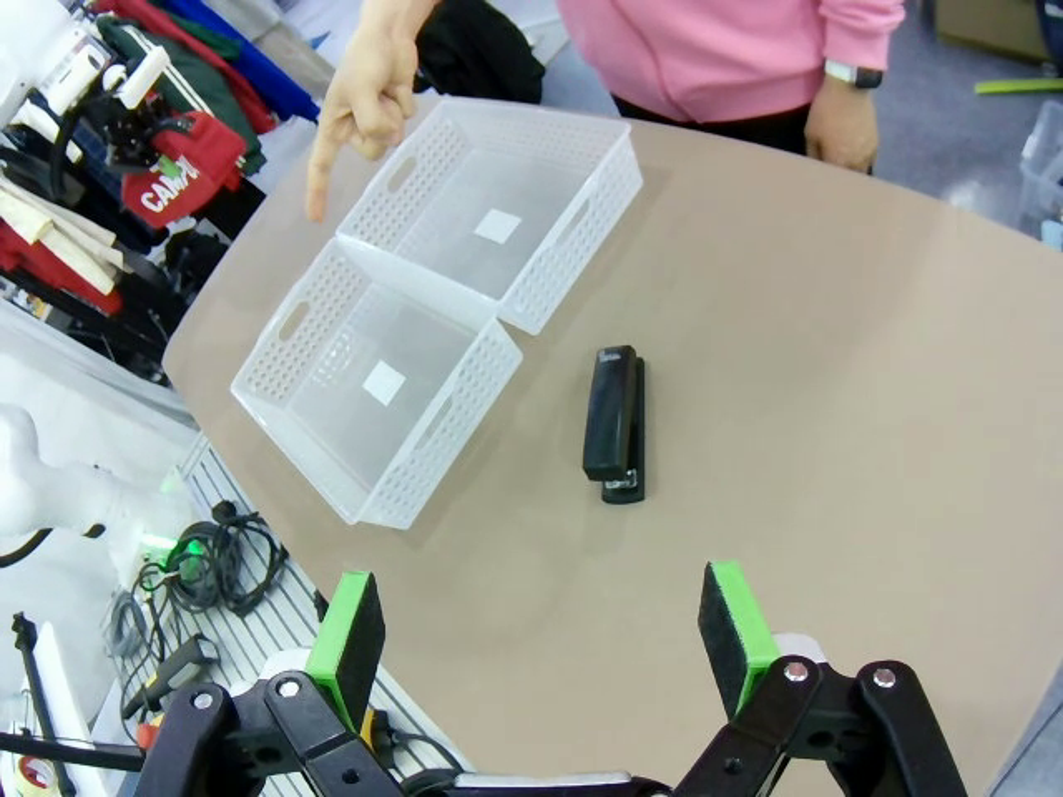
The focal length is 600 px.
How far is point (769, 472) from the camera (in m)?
0.41
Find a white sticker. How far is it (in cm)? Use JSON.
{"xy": [495, 224], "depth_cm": 63.5}
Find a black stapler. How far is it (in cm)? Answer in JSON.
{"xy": [615, 444], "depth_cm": 41.2}
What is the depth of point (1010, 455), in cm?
32.3
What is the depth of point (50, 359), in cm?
148.7
